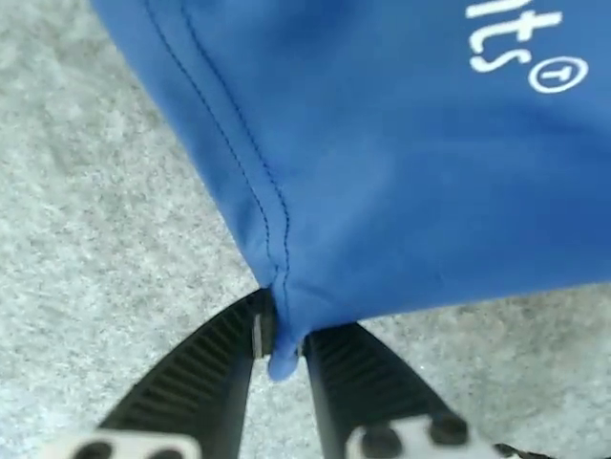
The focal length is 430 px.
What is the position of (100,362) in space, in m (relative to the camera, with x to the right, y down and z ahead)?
(-0.083, 0.054, 0.176)

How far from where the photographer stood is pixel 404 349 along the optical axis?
191mm

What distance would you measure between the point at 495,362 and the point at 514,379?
0.02 metres

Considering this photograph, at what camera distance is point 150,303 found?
16.2cm

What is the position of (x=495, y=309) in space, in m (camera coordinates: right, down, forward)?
(0.081, 0.034, 0.184)

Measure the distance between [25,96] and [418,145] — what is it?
112 mm

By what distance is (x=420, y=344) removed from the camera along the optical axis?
191mm

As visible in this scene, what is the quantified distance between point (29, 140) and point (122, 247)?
0.04 m

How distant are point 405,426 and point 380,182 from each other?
0.247ft

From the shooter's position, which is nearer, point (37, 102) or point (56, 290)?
point (37, 102)

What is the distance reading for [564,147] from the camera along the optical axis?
0.13 metres

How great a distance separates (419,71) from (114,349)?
0.495ft

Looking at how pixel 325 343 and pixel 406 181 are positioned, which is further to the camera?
pixel 406 181

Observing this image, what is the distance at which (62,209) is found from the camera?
13.8 centimetres

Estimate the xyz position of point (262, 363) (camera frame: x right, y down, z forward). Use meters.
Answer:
(-0.018, 0.057, 0.186)

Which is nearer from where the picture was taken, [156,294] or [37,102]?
[37,102]

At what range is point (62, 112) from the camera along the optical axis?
12.2cm

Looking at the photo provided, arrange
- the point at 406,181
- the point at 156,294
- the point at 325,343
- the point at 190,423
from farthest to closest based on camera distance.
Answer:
the point at 156,294
the point at 406,181
the point at 325,343
the point at 190,423

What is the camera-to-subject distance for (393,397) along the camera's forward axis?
87 mm

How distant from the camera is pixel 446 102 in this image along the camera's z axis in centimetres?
12.4

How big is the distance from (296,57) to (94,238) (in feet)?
0.29

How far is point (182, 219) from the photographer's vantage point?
0.14 metres

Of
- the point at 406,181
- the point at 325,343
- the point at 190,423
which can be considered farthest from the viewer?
the point at 406,181
